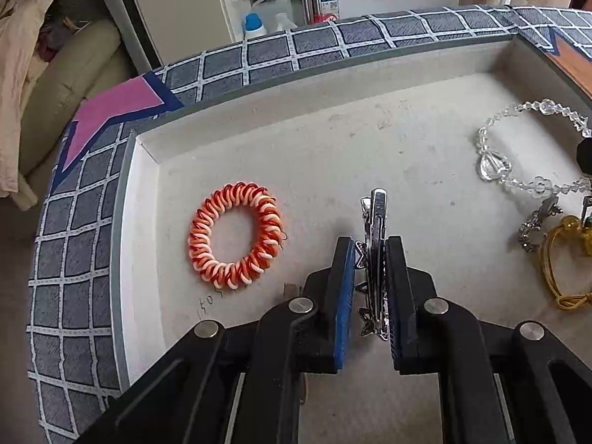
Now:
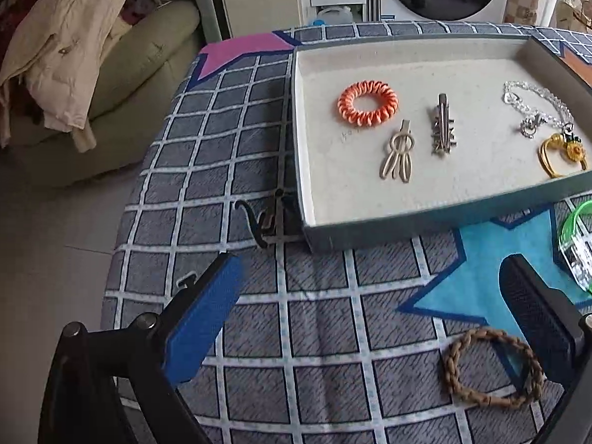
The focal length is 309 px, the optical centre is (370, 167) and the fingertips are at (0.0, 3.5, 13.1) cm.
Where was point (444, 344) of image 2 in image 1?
out of view
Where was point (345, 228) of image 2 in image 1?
out of view
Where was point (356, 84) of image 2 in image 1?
[213, 196]
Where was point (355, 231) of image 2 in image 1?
out of view
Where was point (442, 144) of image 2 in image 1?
[371, 317]
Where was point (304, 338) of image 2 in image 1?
out of view
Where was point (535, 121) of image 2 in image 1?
[538, 215]
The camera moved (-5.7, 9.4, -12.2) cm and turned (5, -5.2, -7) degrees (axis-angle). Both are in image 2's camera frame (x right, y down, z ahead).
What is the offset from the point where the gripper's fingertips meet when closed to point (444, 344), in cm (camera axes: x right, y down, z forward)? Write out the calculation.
Same point in image 1: out of view, so can't triangulate
Estimated depth ≈ 14.7 cm
Right of the camera ≈ 4.1 cm
Down from the camera ≈ 9.8 cm
Offset = (right, down, depth) − fingertips = (4.1, 9.8, 14.7) − (0.0, 3.5, 13.1) = (4.1, 6.3, 1.6) cm
Between the fingers? no
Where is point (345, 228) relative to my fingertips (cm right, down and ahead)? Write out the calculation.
Same point in image 1: out of view, so can't triangulate
Estimated depth ≈ 16.2 cm
Right of the camera = (x − centre x) × depth ÷ focal length = (345 − 370) × 16.2 ÷ 309 = -1.3 cm
Down from the camera = (y − centre y) × depth ÷ focal length = (228 − 167) × 16.2 ÷ 309 = 3.2 cm
Offset = (right, down, depth) − fingertips = (-1.3, 3.2, 16.2) − (0.0, 3.5, 13.1) = (-1.3, -0.3, 3.1) cm
Between the fingers? no
